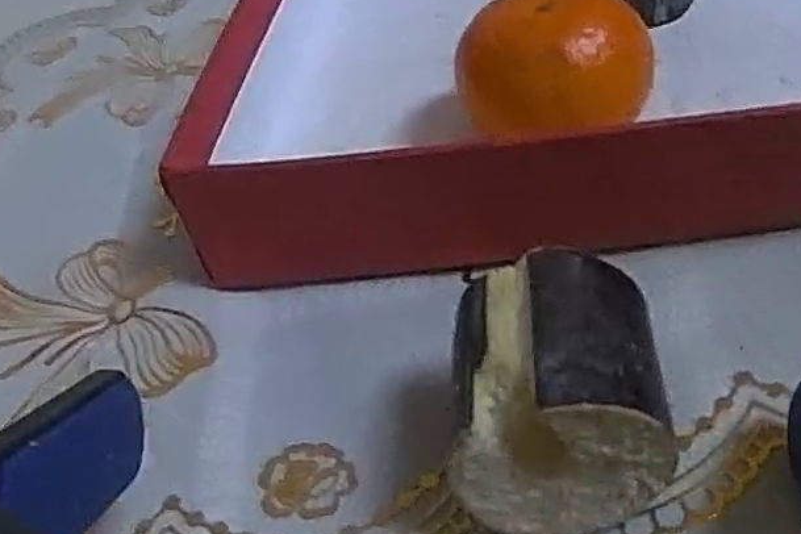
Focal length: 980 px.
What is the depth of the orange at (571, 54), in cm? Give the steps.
Physical size ≈ 4.4 cm
Opposite edges: (455, 68), (651, 46)
Size in the image = √((651 − 455)² + (68 − 46)²) = 197 px
Depth = focal length × physical size ÷ size in the image = 980 × 4.4 ÷ 197 = 21.9 cm
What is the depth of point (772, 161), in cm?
18.2
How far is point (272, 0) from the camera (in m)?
0.278
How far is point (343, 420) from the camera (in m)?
0.177
